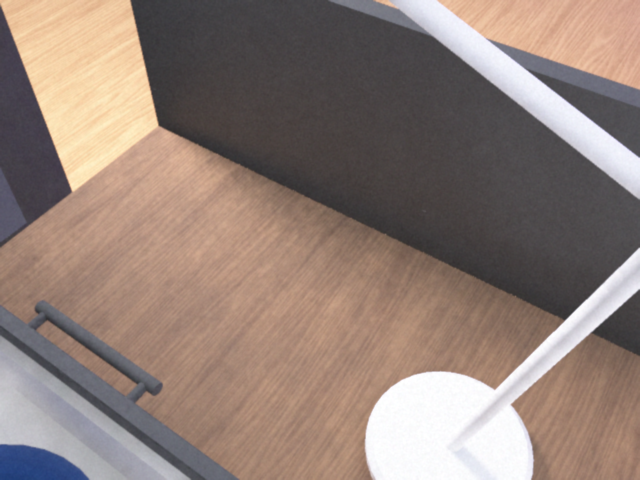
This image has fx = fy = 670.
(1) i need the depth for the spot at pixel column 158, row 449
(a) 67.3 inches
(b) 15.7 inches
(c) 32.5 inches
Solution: b
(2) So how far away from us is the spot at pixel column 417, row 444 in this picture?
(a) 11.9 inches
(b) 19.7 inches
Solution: b
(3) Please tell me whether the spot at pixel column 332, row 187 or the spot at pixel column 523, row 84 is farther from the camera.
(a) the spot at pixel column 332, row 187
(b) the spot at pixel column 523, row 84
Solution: a
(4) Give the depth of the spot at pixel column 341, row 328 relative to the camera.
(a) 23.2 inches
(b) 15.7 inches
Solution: a
